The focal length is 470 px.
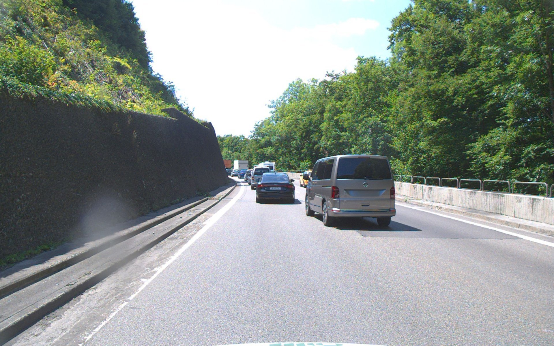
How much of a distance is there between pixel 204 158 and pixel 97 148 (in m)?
20.6

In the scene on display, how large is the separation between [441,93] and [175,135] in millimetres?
18352

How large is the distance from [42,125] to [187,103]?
48.9m

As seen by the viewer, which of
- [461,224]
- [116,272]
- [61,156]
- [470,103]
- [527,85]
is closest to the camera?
[116,272]

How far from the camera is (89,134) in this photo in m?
10.8

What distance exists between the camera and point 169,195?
56.7 ft

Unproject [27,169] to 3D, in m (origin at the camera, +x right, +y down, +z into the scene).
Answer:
(-4.09, 0.00, 7.52)

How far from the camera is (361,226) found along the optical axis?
12.8 m

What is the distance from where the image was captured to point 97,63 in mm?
29759

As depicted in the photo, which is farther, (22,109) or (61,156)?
(61,156)

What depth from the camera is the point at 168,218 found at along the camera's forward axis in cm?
1337

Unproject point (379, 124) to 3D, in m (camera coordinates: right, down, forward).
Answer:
(9.82, -4.41, 46.82)

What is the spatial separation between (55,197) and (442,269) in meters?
6.65

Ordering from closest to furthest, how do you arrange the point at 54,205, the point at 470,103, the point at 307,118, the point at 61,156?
the point at 54,205
the point at 61,156
the point at 470,103
the point at 307,118

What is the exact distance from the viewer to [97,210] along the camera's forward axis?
986 cm

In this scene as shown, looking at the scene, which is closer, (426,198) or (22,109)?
(22,109)

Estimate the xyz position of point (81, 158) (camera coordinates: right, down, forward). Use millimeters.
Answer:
(-4219, -238, 9838)

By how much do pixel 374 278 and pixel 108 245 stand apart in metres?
4.82

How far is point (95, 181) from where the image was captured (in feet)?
34.0

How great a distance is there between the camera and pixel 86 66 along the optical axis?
25.3 metres

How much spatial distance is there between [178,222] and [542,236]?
9.33 meters

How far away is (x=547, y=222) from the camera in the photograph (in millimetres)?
13173

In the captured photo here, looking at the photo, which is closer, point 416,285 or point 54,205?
point 416,285
